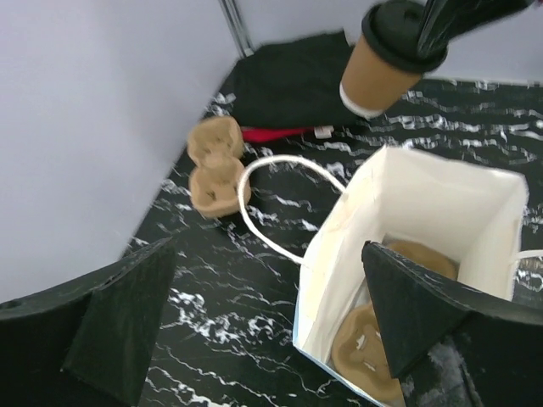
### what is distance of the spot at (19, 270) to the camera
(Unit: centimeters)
About 49.2 cm

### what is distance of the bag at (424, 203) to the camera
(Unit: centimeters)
About 37.2 cm

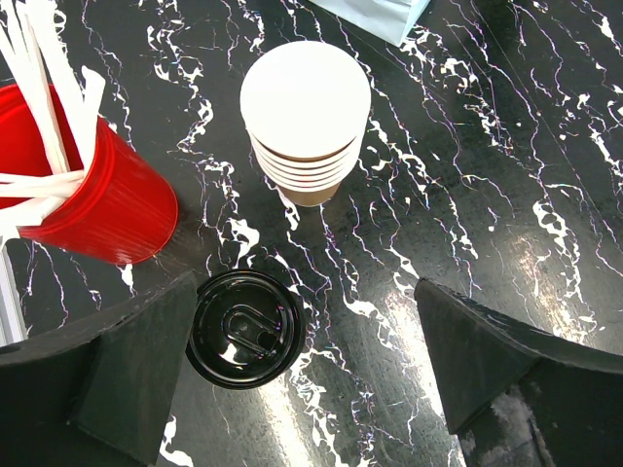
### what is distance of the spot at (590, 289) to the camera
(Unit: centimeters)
About 37.8 cm

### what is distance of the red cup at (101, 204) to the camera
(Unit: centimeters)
About 27.0 cm

